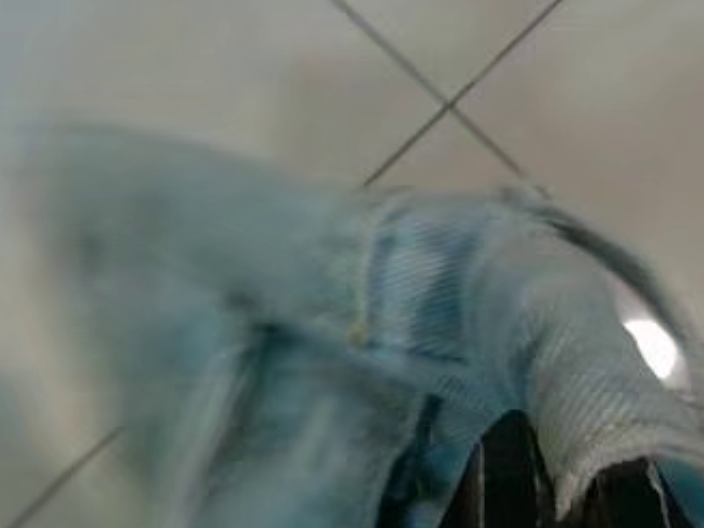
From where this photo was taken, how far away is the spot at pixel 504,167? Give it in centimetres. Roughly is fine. ~79 cm
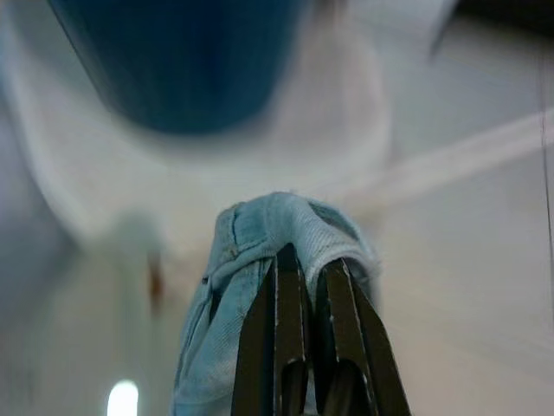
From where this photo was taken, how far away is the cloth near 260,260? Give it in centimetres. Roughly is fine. ~13 cm
